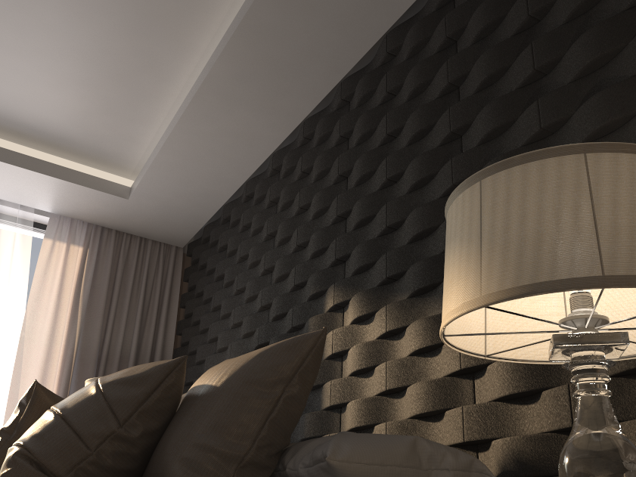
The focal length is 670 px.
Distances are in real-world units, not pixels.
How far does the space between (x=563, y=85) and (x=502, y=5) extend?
46cm

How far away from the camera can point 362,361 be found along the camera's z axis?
240 cm

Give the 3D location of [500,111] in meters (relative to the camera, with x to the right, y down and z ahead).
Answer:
(0.55, -0.39, 1.97)

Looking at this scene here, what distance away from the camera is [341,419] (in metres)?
2.54

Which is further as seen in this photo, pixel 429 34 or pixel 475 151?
pixel 429 34

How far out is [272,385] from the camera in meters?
1.80

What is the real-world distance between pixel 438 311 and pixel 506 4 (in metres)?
1.01

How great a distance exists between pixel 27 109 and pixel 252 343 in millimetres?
1815

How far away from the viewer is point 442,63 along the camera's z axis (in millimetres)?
2390

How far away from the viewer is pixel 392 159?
2.53 metres

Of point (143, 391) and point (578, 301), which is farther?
point (143, 391)

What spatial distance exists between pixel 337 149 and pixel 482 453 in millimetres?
1660

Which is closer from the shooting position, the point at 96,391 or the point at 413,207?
the point at 96,391

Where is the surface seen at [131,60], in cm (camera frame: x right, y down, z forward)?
(-92, -88, 339)

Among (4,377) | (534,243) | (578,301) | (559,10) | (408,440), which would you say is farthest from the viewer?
(4,377)

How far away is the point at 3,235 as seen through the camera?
4.50 meters

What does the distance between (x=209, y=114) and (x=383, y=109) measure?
1101mm

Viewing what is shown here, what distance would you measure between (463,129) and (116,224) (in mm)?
3292

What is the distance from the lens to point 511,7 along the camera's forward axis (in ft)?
6.77

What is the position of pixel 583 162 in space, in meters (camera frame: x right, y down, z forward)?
(0.38, -0.11, 0.92)

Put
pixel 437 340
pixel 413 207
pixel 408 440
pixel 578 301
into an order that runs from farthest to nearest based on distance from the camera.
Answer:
pixel 413 207 → pixel 437 340 → pixel 408 440 → pixel 578 301

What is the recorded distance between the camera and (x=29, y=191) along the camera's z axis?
14.5 ft

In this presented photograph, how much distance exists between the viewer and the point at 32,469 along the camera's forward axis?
1738 mm
